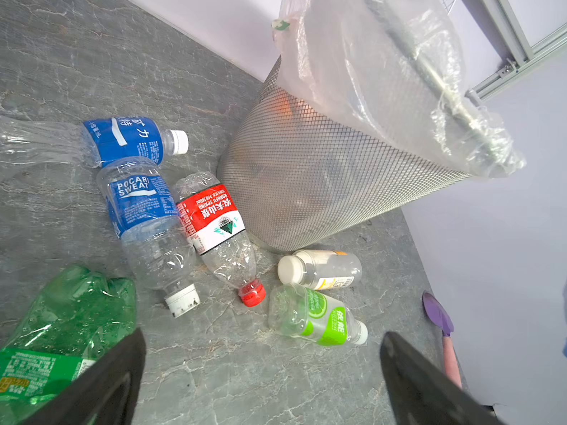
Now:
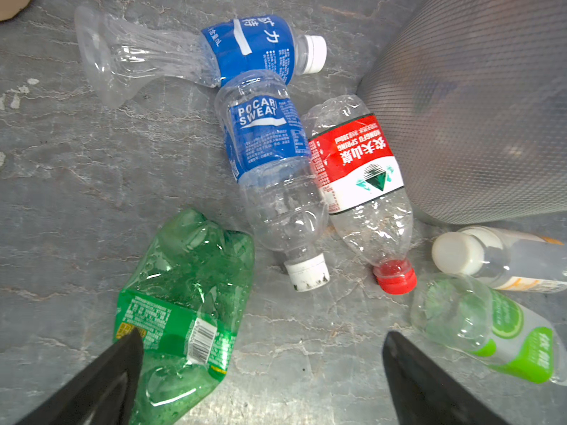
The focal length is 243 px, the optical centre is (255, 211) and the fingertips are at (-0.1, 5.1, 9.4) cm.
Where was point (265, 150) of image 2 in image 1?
[140, 213]
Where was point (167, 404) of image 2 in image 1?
out of view
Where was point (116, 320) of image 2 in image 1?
out of view
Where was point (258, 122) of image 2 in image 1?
[134, 194]
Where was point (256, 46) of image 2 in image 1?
[130, 139]
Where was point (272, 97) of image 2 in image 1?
[144, 175]
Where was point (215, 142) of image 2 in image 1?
[99, 208]
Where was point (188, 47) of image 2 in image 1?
[71, 136]
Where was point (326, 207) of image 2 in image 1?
[191, 249]
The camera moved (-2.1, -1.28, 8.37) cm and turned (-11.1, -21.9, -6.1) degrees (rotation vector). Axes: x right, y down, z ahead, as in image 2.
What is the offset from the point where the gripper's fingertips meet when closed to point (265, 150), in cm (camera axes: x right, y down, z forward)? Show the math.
Same point in image 1: (140, 213)
Lens distortion: small
With the camera's turn undone = (140, 213) rotated by (11.1, 21.9, 6.1) degrees = (242, 160)
Shift in x = 242 - 265 = -23 px
Pixels from centre = 242 - 255 = -13 px
Depth = (focal length · move right - pixels from centre · move ahead) / shift = (243 · (-2.1) - (-13) · 8.37) / (-23) = (-510.3 - (-108.81)) / (-23) = -401.49 / (-23) = 17.5 cm
Right of the camera ≈ 0.7 cm
Down from the camera ≈ -4.0 cm
Offset = (right, down, depth) - fingertips = (0.7, -4.0, 17.5) - (-0.1, 5.1, 9.4) = (0.8, -9.1, 8.1) cm
Is that point where the fingertips would close? no
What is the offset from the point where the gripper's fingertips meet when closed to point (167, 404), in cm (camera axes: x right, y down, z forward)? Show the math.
Same point in image 1: out of view, so can't triangulate
Estimated depth ≈ 14.5 cm
Right of the camera ≈ -5.3 cm
Down from the camera ≈ 10.8 cm
Offset = (right, down, depth) - fingertips = (-5.3, 10.8, 14.5) - (-0.1, 5.1, 9.4) = (-5.2, 5.7, 5.1) cm
Is that point where the fingertips would close? no
